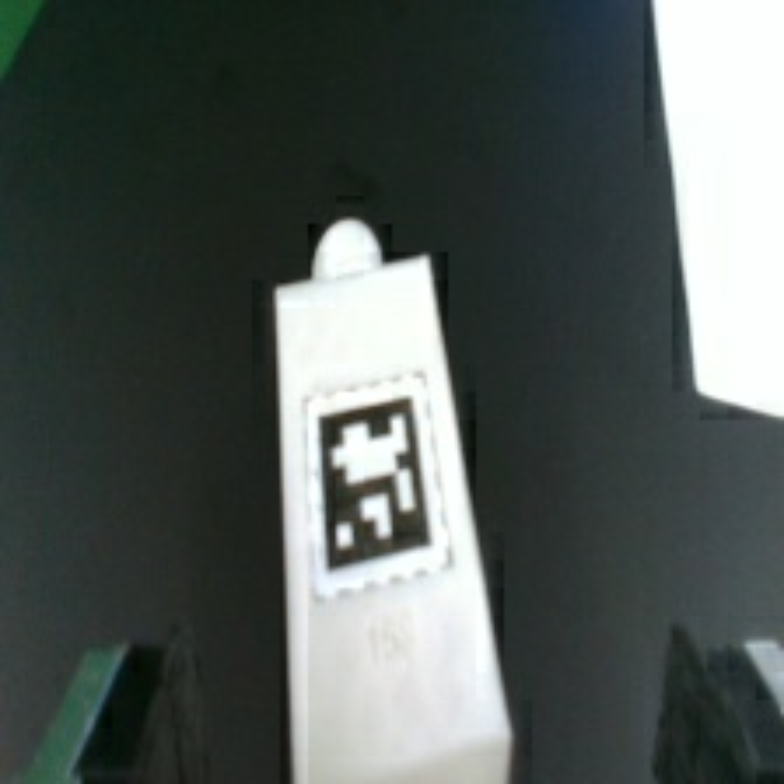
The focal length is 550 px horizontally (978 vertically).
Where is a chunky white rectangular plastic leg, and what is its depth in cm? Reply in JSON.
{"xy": [397, 680], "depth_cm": 9.4}
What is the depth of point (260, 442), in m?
0.15
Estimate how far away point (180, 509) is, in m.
0.14
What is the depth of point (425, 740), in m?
0.09
